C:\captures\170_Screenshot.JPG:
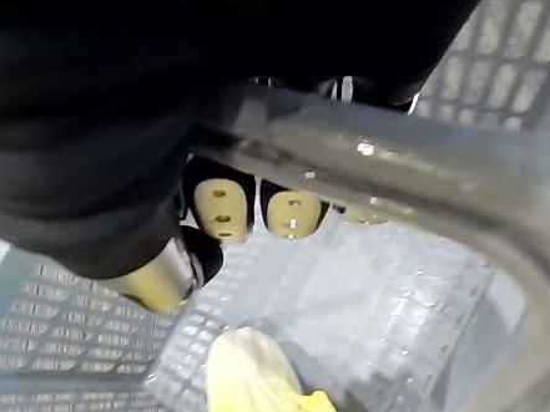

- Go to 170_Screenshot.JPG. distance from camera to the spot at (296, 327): 32 centimeters
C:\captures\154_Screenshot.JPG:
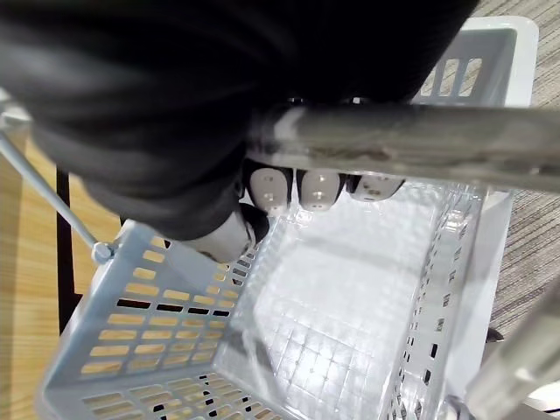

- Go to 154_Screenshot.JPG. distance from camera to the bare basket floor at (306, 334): 32 centimeters
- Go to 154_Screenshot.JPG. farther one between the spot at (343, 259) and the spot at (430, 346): the spot at (343, 259)
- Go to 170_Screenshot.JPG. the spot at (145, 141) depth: 6 centimeters
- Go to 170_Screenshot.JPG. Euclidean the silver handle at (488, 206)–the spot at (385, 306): 27 centimeters
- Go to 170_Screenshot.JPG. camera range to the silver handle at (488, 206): 6 centimeters
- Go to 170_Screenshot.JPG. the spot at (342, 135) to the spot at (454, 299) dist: 29 centimeters
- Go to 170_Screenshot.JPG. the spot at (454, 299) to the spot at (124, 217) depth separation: 24 centimeters
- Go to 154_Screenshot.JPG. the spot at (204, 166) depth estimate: 6 centimeters
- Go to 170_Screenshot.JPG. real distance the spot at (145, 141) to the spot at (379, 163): 4 centimeters
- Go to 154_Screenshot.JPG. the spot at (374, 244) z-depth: 32 centimeters
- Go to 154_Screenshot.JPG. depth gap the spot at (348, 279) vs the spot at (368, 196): 23 centimeters
